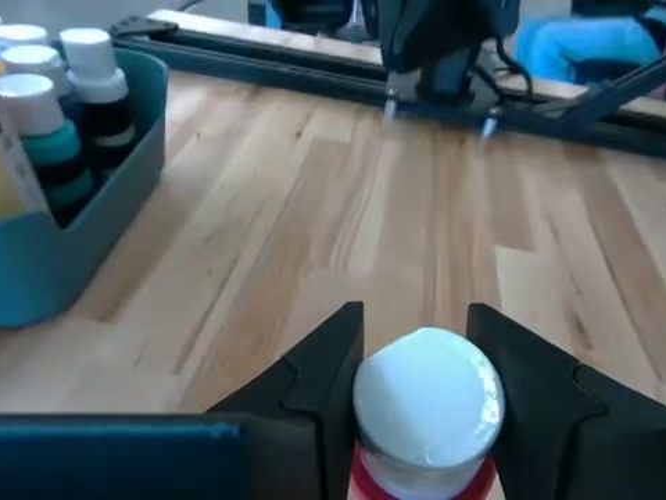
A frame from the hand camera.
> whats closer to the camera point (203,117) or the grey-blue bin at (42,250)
grey-blue bin at (42,250)
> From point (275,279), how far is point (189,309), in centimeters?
5.4
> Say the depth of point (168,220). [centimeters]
32.5
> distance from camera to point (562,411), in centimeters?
5.9
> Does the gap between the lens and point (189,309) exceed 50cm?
No.
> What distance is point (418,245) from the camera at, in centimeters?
32.6
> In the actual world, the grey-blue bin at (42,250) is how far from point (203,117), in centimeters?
24.8
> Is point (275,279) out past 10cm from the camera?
Yes.
